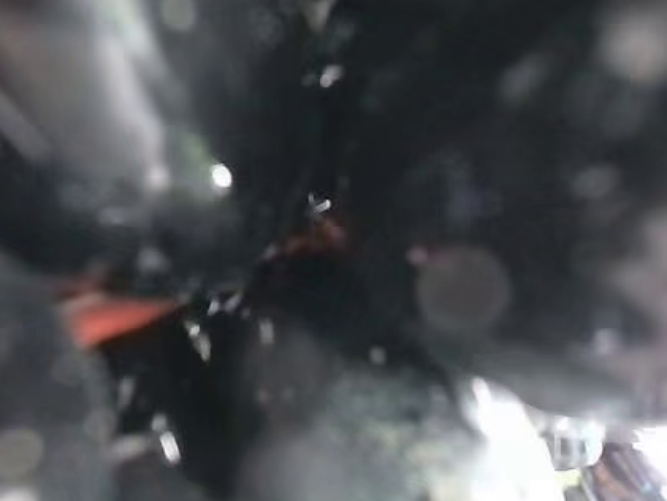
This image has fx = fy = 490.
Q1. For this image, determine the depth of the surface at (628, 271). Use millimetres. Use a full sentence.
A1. Measured from the camera, the surface at (628, 271) is 63 millimetres away.

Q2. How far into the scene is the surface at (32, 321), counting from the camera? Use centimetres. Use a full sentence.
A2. The surface at (32, 321) is at a depth of 5.4 centimetres.

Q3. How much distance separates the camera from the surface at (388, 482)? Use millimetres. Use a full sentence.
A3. From where the picture was taken, the surface at (388, 482) is about 67 millimetres away.

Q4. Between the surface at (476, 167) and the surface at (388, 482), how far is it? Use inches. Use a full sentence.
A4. The distance separating the surface at (388, 482) and the surface at (476, 167) is roughly 1.8 inches.

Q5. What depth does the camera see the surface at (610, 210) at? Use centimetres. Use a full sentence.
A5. The surface at (610, 210) is at a depth of 6.3 centimetres.

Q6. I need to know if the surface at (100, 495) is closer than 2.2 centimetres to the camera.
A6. No

